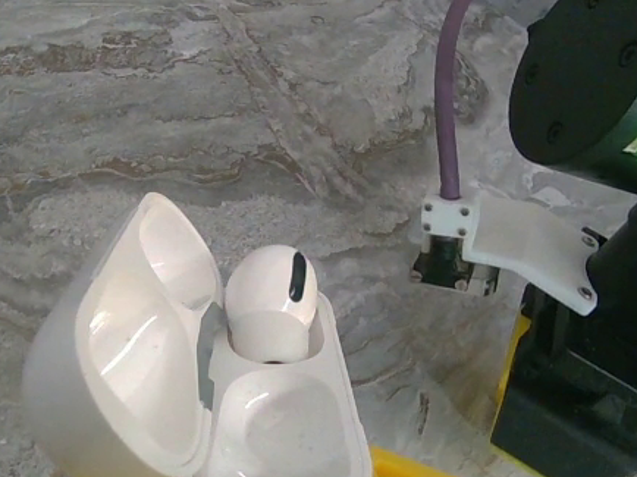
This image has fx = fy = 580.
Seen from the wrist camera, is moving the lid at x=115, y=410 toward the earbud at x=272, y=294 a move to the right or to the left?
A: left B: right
B
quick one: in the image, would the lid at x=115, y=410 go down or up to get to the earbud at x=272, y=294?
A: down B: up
B
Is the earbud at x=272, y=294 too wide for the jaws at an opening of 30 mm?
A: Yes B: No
B
